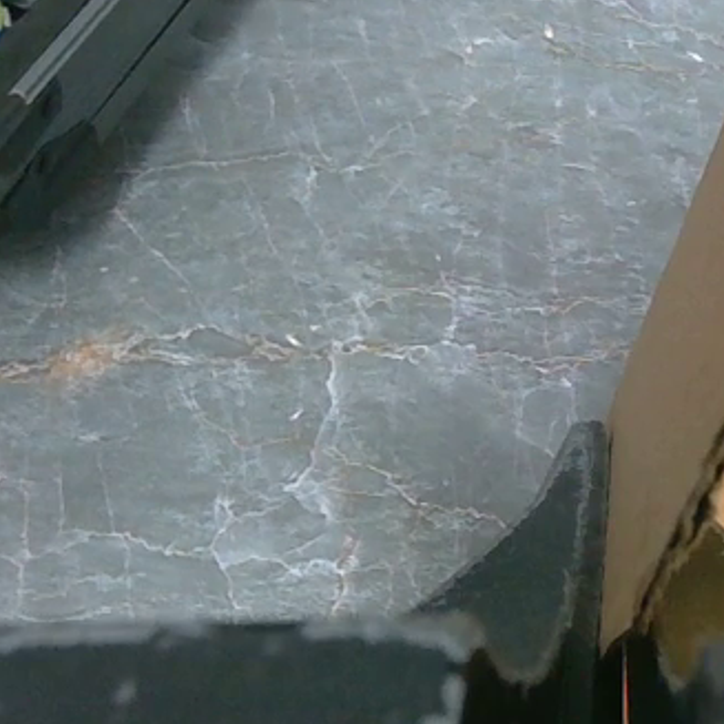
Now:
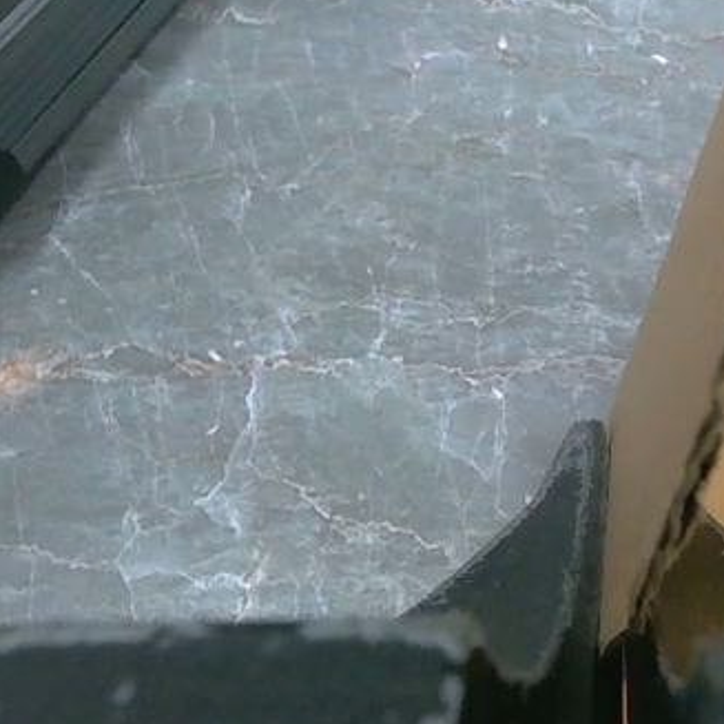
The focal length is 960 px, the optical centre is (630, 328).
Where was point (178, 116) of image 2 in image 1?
[236, 90]
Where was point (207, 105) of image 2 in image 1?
[264, 80]
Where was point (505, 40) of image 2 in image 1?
[551, 30]
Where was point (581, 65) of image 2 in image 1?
[623, 59]
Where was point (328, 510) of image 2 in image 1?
[415, 496]
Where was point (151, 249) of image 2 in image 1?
[220, 228]
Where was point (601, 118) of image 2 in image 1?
[644, 113]
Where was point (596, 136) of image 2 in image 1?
[642, 130]
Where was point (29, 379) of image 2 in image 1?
[107, 361]
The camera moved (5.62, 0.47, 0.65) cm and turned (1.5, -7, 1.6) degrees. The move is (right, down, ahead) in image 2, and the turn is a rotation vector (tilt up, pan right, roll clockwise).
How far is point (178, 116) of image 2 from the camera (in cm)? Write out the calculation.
Same point in image 1: (236, 90)
Lens distortion: small
With the camera's turn undone = (236, 90) rotated by (-1.5, 7, -1.6) degrees = (363, 135)
Disparity in x = 363 − 178 = 185 px
Pixels from centre = 363 − 630 = -267 px
Depth = (focal length × move right − pixels from centre × move ahead) ÷ disparity = (960 × 5.62 − (-267) × 0.65) ÷ 185 = (5395.2 − (-173.55)) ÷ 185 = 5568.75 ÷ 185 = 30.1 cm
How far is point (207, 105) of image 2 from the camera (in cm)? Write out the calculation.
Same point in image 1: (264, 80)
Lens distortion: small
With the camera's turn undone = (264, 80) rotated by (-1.5, 7, -1.6) degrees = (389, 124)
Disparity in x = 389 − 207 = 182 px
Pixels from centre = 389 − 630 = -241 px
Depth = (focal length × move right − pixels from centre × move ahead) ÷ disparity = (960 × 5.62 − (-241) × 0.65) ÷ 182 = (5395.2 − (-156.65)) ÷ 182 = 5551.85 ÷ 182 = 30.5 cm
